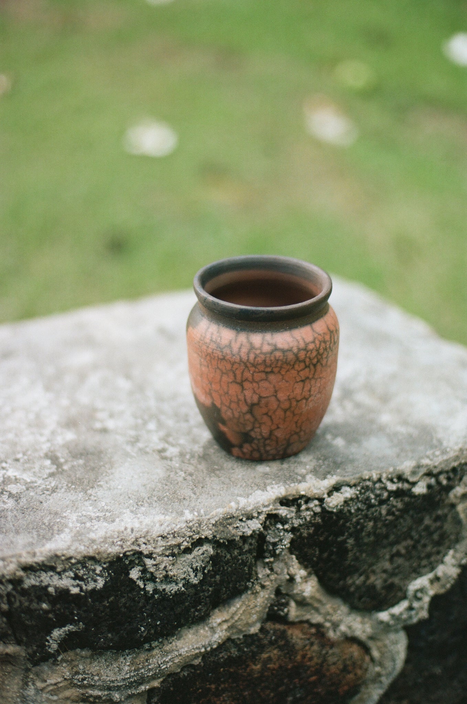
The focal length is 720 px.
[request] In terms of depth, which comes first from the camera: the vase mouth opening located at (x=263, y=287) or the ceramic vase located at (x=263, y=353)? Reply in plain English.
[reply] the ceramic vase
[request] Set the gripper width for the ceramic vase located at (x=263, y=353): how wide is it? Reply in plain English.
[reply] About 83 millimeters.
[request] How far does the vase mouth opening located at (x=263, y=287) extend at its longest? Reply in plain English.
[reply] Around 84 millimeters long.
